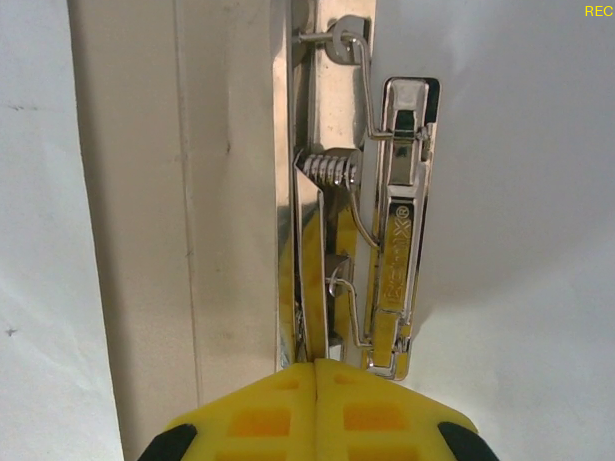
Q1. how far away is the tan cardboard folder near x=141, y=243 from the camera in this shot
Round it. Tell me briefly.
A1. The camera is 0.09 m from the tan cardboard folder near x=141, y=243.

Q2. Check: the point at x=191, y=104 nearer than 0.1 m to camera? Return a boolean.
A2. True

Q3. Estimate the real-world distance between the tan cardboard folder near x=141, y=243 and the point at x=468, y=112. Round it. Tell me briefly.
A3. It's about 0.07 m.

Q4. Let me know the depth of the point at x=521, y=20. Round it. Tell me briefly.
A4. The depth is 0.07 m.

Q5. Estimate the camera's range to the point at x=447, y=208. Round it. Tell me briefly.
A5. That's 0.08 m.

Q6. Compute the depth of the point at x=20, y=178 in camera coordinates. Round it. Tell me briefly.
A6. Around 0.09 m.

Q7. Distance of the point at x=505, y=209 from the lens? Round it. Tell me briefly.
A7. 0.08 m or so.

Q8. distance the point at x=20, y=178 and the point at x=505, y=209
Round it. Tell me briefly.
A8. Around 0.10 m, point to point.

